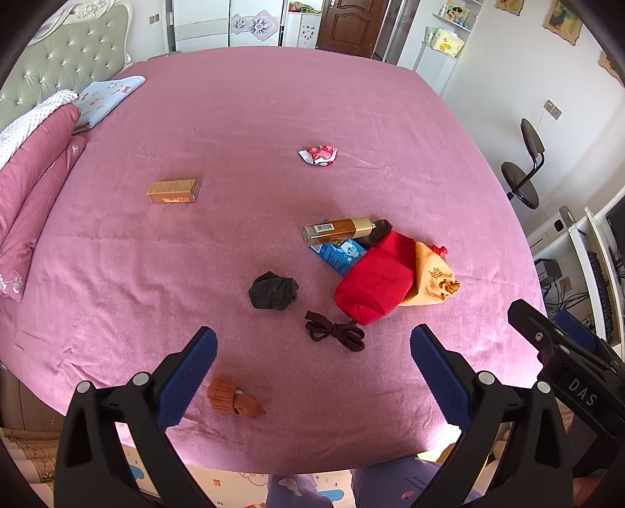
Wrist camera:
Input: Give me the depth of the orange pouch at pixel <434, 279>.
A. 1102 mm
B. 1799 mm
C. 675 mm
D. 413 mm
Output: D
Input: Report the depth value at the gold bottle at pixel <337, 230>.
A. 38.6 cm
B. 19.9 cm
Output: A
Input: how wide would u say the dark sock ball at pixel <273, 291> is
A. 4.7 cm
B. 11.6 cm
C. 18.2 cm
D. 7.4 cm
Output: D
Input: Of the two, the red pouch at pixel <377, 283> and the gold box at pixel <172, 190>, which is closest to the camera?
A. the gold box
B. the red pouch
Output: B
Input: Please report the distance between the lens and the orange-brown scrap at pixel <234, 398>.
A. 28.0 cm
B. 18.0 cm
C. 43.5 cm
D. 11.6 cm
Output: A
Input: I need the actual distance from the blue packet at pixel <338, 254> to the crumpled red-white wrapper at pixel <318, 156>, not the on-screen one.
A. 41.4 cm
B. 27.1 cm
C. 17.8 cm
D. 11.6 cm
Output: B
